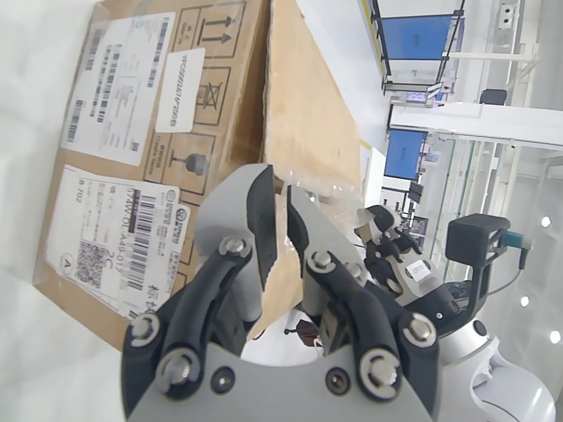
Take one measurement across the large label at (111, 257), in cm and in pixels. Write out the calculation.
Real size ≈ 7.8 cm
Endpoints: (102, 300), (128, 180)
Size in pixels = √((128 − 102)² + (300 − 180)²) = 123 px
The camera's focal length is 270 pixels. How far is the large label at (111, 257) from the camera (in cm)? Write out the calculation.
Distance from the camera = focal length × real size ÷ size in pixels = 270 × 7.8 ÷ 123 = 17.1 cm
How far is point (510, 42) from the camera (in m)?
4.621
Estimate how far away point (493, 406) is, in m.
0.214
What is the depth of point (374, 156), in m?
1.734
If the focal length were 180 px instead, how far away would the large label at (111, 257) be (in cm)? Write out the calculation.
Distance from the camera = focal length × real size ÷ size in pixels = 180 × 7.8 ÷ 123 = 11.4 cm
